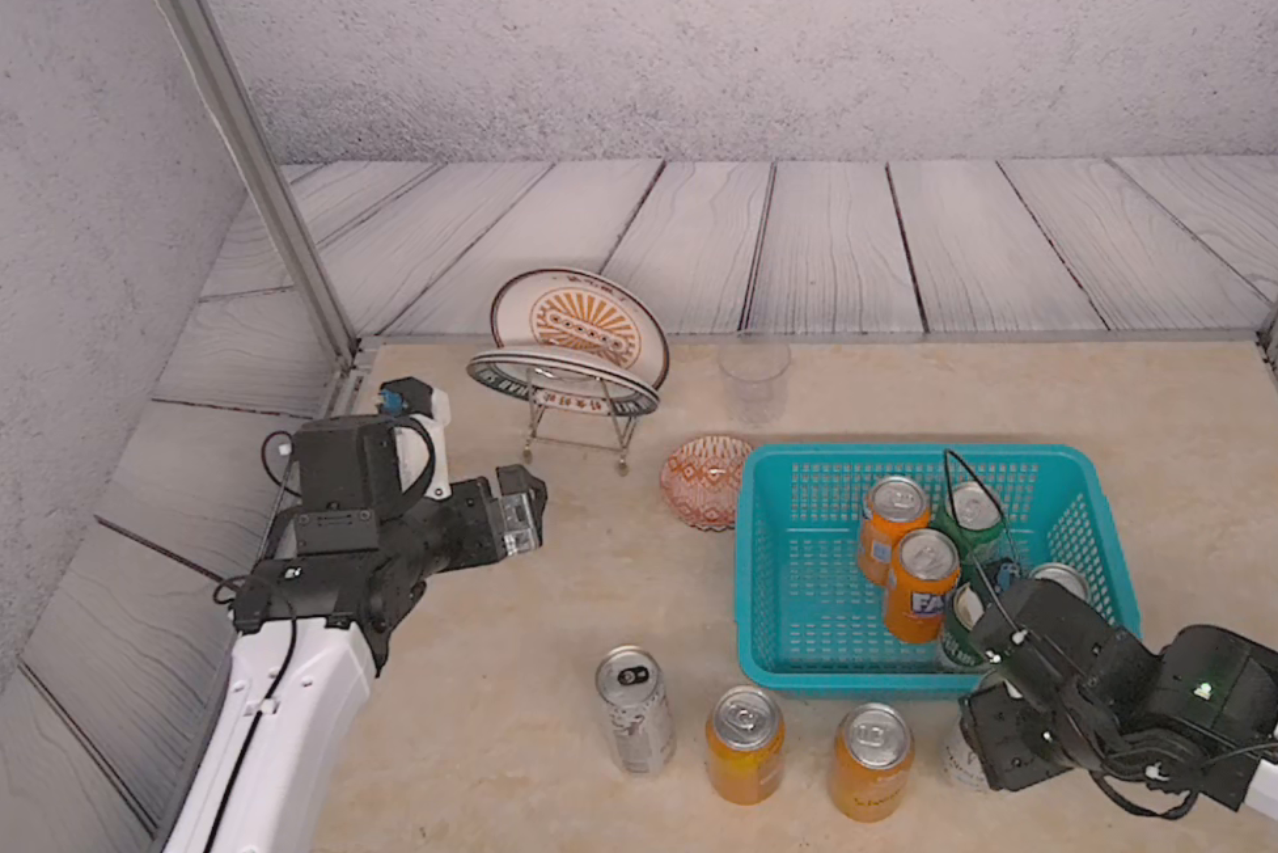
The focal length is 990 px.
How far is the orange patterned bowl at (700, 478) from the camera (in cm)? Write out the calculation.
True size ≈ 10.3 cm
Edge pixels: (692, 525), (709, 431)
Apparent size = sqrt((709 - 692)^2 + (525 - 431)^2) = 96 px
Depth = focal length * true size / apparent size = 990 * 10.3 / 96 = 106.2 cm
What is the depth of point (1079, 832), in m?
0.850
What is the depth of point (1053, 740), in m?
0.628
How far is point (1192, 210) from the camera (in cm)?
112.9
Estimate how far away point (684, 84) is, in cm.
100.9
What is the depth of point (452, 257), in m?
1.179
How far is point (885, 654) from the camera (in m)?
0.966
